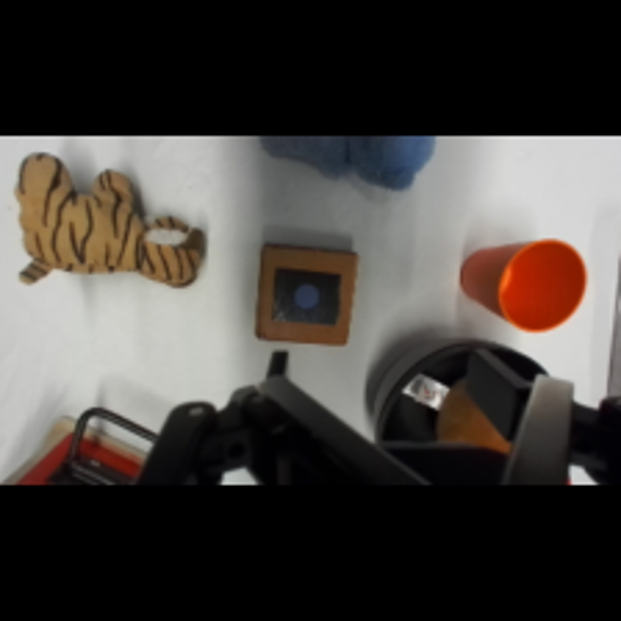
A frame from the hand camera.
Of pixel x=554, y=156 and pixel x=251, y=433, pixel x=554, y=156 is lower.
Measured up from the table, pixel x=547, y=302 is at 0.062 metres.
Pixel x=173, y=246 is 0.047 metres above the table.
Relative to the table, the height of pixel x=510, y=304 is 0.039 metres.
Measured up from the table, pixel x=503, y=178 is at 0.000 metres.
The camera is 0.344 metres above the table.
